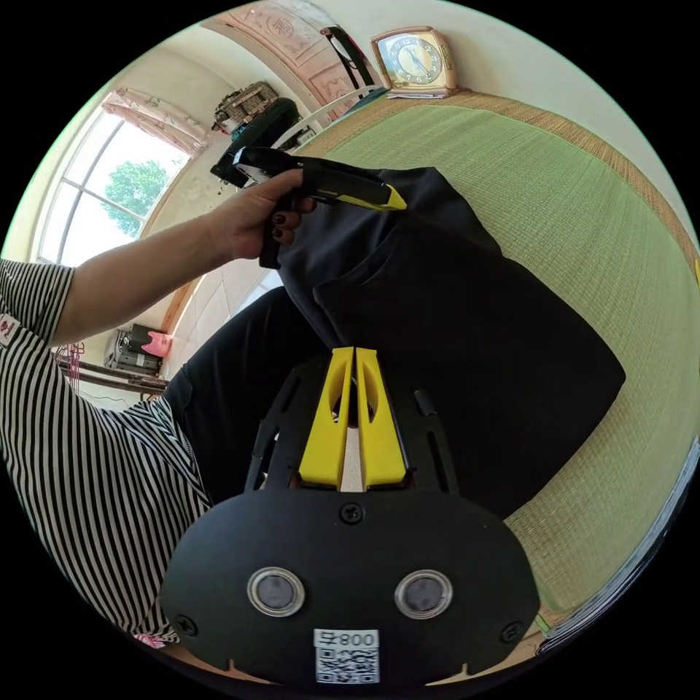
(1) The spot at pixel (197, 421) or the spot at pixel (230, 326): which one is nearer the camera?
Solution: spot at pixel (197, 421)
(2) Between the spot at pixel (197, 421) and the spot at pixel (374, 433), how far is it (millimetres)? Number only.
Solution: 329
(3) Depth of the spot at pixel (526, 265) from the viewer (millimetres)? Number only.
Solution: 198
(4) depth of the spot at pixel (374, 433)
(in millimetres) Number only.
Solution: 73
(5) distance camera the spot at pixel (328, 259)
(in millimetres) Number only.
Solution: 322
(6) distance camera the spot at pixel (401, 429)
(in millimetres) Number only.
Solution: 74
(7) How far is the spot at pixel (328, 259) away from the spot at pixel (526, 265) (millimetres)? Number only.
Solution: 303
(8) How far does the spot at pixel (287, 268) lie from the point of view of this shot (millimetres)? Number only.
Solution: 337
